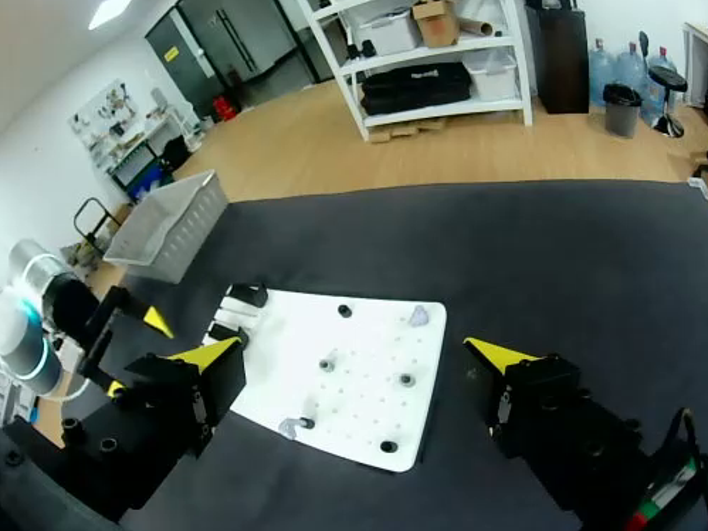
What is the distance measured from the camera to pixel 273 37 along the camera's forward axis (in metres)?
2.87

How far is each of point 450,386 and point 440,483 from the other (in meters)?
0.09

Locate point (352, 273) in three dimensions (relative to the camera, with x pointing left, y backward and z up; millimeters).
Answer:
(2, -349, -9)

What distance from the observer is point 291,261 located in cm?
40.2

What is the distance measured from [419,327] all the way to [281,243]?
250 millimetres

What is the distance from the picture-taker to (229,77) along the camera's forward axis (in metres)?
3.38

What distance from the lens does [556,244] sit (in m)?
0.26

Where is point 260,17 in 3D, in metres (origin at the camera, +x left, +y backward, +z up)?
(1.198, -2.616, 2.994)

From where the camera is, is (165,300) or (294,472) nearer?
(294,472)

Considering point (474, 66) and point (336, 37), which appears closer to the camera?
point (474, 66)

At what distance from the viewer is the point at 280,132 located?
2722 millimetres

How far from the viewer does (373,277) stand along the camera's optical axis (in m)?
0.33

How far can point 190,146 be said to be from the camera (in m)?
3.69

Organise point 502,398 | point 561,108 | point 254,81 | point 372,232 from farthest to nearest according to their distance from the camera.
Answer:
point 254,81 → point 561,108 → point 372,232 → point 502,398

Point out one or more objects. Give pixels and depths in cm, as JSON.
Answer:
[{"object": "board", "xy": [355, 398], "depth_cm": 25.4}]

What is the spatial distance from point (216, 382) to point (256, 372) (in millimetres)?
244

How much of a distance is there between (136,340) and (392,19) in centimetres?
176.3

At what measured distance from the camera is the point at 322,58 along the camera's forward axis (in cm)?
305.0
